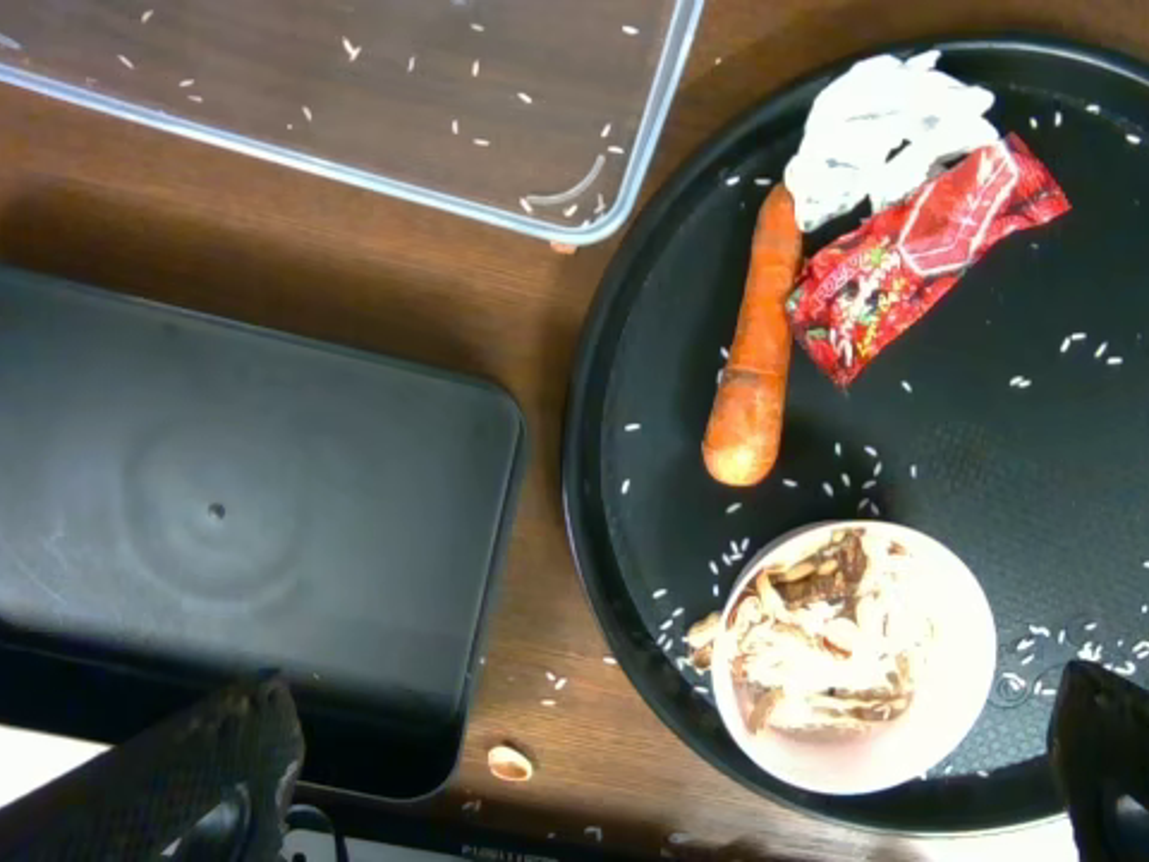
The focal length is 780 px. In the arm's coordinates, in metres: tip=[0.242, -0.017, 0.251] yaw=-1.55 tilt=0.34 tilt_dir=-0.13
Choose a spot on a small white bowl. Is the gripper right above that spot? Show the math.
Small white bowl: at (956, 599)
Where the gripper would land: (650, 438)
Error right in the image ≈ 0.131 m
Error up in the image ≈ -0.066 m
Image right, in the arm's axes = (cos(yaw), sin(yaw)) = (cos(-1.55), sin(-1.55)) = (0.021, -1.000)
Image up, in the arm's axes = (-sin(yaw), cos(yaw)) = (1.000, 0.021)
Move = error right × image right + error up × image up = 0.131 × (0.021, -1.000) + (-0.066) × (1.000, 0.021) = (-0.063, -0.132) m
Goal = tip + move = (0.242, -0.017) + (-0.063, -0.132) = (0.179, -0.149) m
Distance to move = √((-0.063)² + (-0.132)²) = 0.146 m
Lined up (within 0.02 m)? 0.146 ≥ 0.02, so no
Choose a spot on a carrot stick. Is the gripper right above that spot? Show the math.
Carrot stick: at (748, 386)
Where the gripper would land: (650, 438)
Error right in the image ≈ 0.041 m
Error up in the image ≈ 0.025 m
Image right, in the arm's axes = (cos(yaw), sin(yaw)) = (cos(-1.55), sin(-1.55)) = (0.021, -1.000)
Image up, in the arm's axes = (-sin(yaw), cos(yaw)) = (1.000, 0.021)
Move = error right × image right + error up × image up = 0.041 × (0.021, -1.000) + 0.025 × (1.000, 0.021) = (0.026, -0.040) m
Goal = tip + move = (0.242, -0.017) + (0.026, -0.040) = (0.268, -0.057) m
Distance to move = √(0.026² + (-0.040)²) = 0.048 m
Lined up (within 0.02 m)? 0.048 ≥ 0.02, so no
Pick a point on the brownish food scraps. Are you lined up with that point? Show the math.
Brownish food scraps: at (812, 635)
Where the gripper would land: (650, 438)
Error right in the image ≈ 0.071 m
Error up in the image ≈ -0.085 m
Image right, in the arm's axes = (cos(yaw), sin(yaw)) = (cos(-1.55), sin(-1.55)) = (0.021, -1.000)
Image up, in the arm's axes = (-sin(yaw), cos(yaw)) = (1.000, 0.021)
Move = error right × image right + error up × image up = 0.071 × (0.021, -1.000) + (-0.085) × (1.000, 0.021) = (-0.084, -0.073) m
Goal = tip + move = (0.242, -0.017) + (-0.084, -0.073) = (0.158, -0.090) m
Distance to move = √((-0.084)² + (-0.073)²) = 0.111 m
Lined up (within 0.02 m)? 0.111 ≥ 0.02, so no
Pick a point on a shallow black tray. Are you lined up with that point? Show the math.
Shallow black tray: at (202, 530)
Where the gripper would land: (650, 438)
Error right in the image ≈ -0.203 m
Error up in the image ≈ -0.043 m
Image right, in the arm's axes = (cos(yaw), sin(yaw)) = (cos(-1.55), sin(-1.55)) = (0.021, -1.000)
Image up, in the arm's axes = (-sin(yaw), cos(yaw)) = (1.000, 0.021)
Move = error right × image right + error up × image up = -0.203 × (0.021, -1.000) + (-0.043) × (1.000, 0.021) = (-0.047, 0.202) m
Goal = tip + move = (0.242, -0.017) + (-0.047, 0.202) = (0.195, 0.185) m
Distance to move = √((-0.047)² + 0.202²) = 0.207 m
Lined up (within 0.02 m)? 0.207 ≥ 0.02, so no
